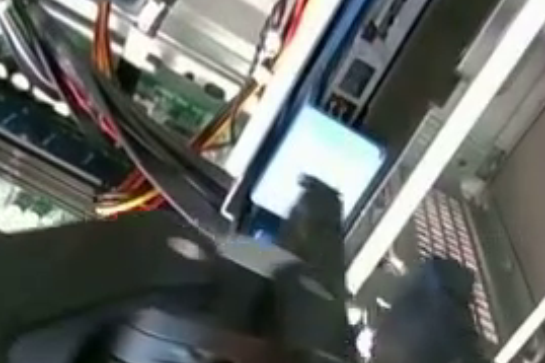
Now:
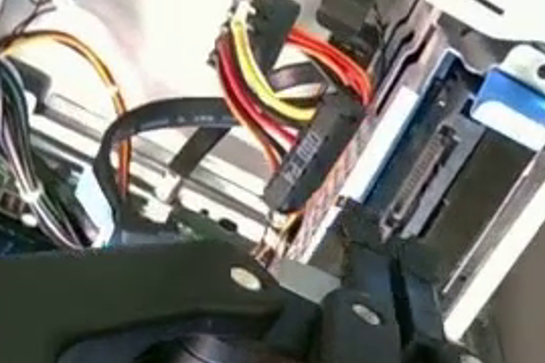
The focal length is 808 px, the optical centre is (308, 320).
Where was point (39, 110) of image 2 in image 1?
out of view
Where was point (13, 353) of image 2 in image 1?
on the gripper
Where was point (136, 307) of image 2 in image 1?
on the gripper
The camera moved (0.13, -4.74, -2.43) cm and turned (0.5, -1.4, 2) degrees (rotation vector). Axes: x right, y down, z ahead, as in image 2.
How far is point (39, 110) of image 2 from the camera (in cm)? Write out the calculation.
In image 1: out of view, so can't triangulate
Estimated depth ≈ 33.3 cm
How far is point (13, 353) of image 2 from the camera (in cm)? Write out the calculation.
In image 1: it moves with the camera, so can't triangulate
Estimated depth ≈ 7.9 cm
